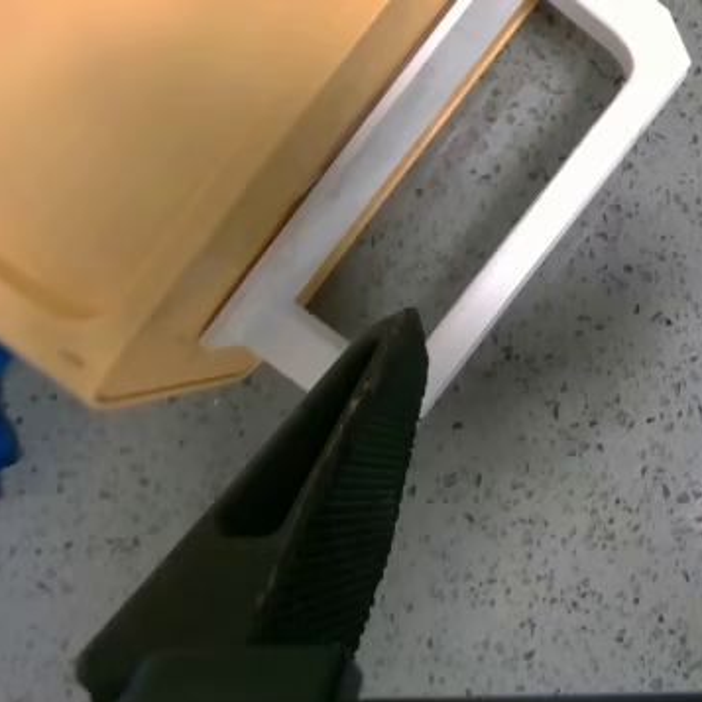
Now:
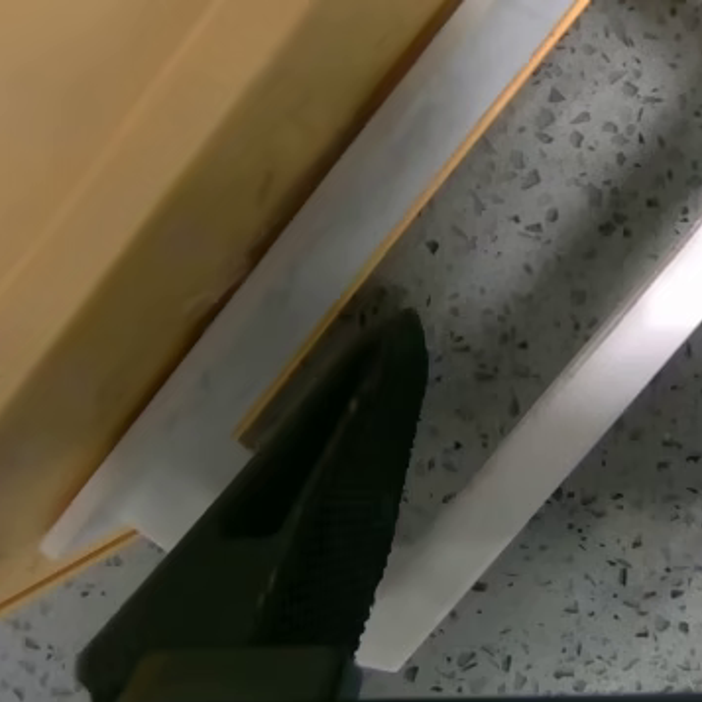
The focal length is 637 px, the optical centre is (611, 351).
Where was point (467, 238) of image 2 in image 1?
[441, 186]
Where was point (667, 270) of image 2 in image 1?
[558, 178]
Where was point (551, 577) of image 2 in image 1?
[506, 415]
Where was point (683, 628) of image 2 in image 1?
[599, 448]
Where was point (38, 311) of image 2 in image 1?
[233, 177]
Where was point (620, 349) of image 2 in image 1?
[533, 225]
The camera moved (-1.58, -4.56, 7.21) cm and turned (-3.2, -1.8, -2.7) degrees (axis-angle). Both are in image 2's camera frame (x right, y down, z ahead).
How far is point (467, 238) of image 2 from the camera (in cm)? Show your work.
Same point in image 1: (441, 186)
Lens distortion: small
Without the rotation = (441, 186) rotated by (3.2, 1.8, 2.7) degrees = (468, 141)
Parallax in y = 141 - 238 = -97 px
Pixels from centre = 141 - 351 = -210 px
Depth = (focal length · move down - pixels from centre · move ahead) / parallax = (637 · (-4.56) - (-210) · 7.21) / (-97) = (-2904.72 - (-1514.1)) / (-97) = -1390.62 / (-97) = 14.3 cm
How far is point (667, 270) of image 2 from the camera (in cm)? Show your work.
Same point in image 1: (558, 178)
Lens distortion: small
Without the rotation = (558, 178) rotated by (3.2, 1.8, 2.7) degrees = (587, 138)
Parallax in y = 138 - 270 = -132 px
Pixels from centre = 138 - 351 = -213 px
Depth = (focal length · move down - pixels from centre · move ahead) / parallax = (637 · (-4.56) - (-213) · 7.21) / (-132) = (-2904.72 - (-1535.73)) / (-132) = -1368.99 / (-132) = 10.4 cm
